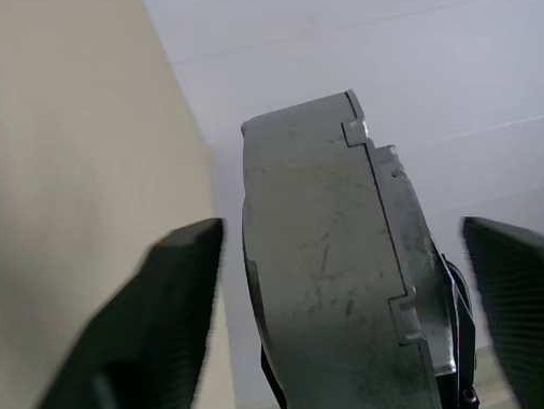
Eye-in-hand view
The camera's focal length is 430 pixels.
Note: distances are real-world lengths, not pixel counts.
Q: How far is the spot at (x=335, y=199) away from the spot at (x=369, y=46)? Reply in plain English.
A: Estimated: 58.1 cm.
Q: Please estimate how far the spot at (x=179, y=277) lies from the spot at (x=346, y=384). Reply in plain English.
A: Close to 4.0 cm.
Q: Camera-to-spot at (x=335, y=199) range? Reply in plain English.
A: 9.7 cm or so.
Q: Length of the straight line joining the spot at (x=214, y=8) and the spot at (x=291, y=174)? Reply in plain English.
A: Looks like 51.5 cm.
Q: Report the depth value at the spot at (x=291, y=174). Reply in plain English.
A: It's about 10.3 cm away.
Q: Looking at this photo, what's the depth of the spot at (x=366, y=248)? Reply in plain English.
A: That's 8.9 cm.
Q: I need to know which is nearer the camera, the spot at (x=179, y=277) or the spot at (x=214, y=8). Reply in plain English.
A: That's the spot at (x=179, y=277).
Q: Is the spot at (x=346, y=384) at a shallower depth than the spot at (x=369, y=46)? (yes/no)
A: yes
